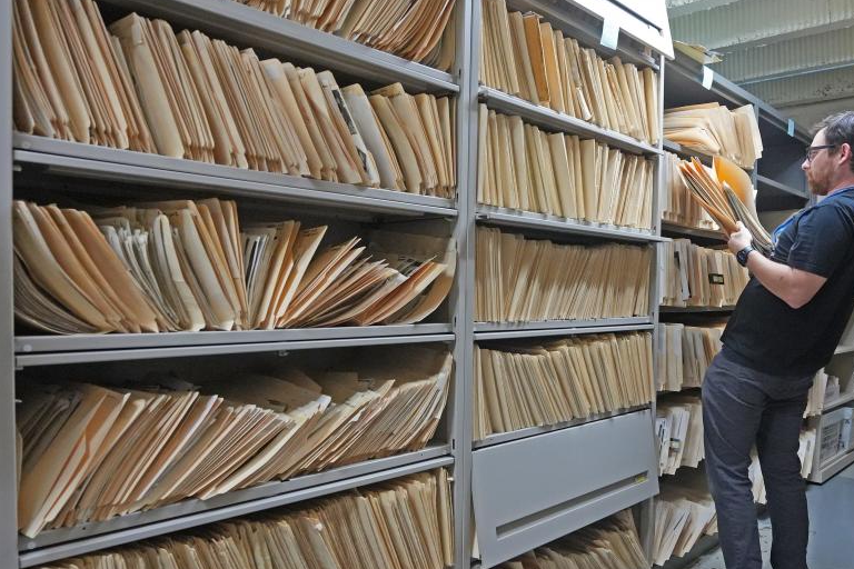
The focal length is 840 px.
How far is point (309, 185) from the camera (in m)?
1.55
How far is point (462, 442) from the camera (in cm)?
186.5
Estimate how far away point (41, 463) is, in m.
1.30
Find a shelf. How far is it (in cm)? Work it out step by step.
Position in the image: (218, 180)
Endpoints: (15, 151), (454, 213)
Apparent size = √((454 − 15)² + (213 − 151)²) = 443 px
Actual size ≈ 74.7 cm
Depth = focal length × actual size / apparent size = 840 × 74.7 / 443 = 141.6 cm
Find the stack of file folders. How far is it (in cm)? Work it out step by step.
Position in the image: (216, 269)
Endpoints: (18, 266), (448, 278)
Apparent size = √((448 − 18)² + (278 − 266)²) = 430 px
Actual size ≈ 74.0 cm
Depth = focal length × actual size / apparent size = 840 × 74.0 / 430 = 144.6 cm
